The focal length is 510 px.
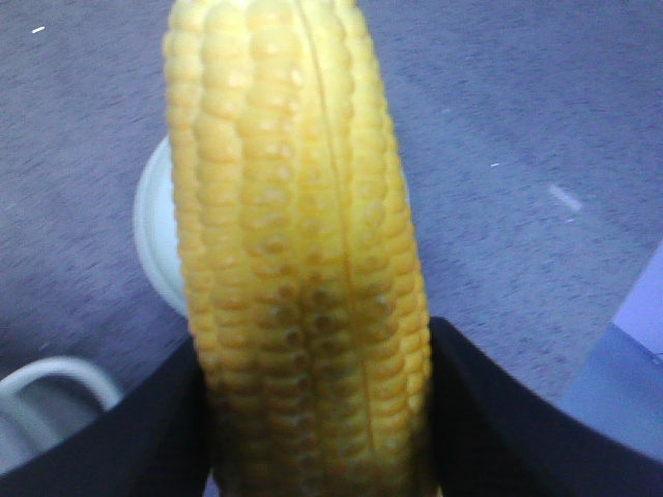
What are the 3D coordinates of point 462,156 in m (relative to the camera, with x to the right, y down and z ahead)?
(0.118, -0.057, 0.420)

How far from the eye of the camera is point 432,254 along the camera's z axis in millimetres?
387

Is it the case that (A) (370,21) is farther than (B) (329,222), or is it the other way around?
(A) (370,21)

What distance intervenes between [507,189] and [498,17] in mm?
176

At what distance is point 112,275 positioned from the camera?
0.36 metres

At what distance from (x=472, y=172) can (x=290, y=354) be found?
1.167ft

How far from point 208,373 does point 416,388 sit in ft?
0.13

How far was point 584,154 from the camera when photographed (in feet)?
1.41

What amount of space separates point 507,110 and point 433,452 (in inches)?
15.34

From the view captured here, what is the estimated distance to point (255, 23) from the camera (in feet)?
0.28

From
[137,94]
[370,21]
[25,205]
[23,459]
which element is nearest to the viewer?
[23,459]

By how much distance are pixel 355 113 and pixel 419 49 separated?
0.40 m

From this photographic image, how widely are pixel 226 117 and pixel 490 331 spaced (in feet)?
1.09

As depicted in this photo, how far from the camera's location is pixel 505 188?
1.352 ft

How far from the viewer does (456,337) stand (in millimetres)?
105

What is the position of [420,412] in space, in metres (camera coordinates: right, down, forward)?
(0.020, 0.036, 0.100)

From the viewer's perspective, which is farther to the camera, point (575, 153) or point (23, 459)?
point (575, 153)

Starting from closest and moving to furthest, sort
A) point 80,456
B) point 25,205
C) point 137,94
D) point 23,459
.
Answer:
point 80,456 → point 23,459 → point 25,205 → point 137,94

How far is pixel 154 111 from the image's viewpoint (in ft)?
1.35

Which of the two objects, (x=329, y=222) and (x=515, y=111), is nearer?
(x=329, y=222)

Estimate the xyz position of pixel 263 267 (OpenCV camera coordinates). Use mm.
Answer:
(-10, 7, 89)

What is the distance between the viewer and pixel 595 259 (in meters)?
0.40

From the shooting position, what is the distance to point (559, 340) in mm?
375
